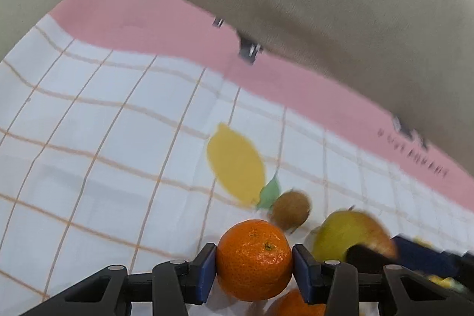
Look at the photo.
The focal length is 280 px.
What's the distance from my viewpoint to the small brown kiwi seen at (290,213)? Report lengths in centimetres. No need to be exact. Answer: The small brown kiwi seen at (290,213) sits about 19 centimetres away.
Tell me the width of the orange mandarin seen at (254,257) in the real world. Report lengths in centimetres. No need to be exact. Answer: I'd put it at 4 centimetres.
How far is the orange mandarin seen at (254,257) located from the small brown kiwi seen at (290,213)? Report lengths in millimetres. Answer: Approximately 72 millimetres.
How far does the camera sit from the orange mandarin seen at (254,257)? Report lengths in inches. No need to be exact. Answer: The depth is 5 inches.
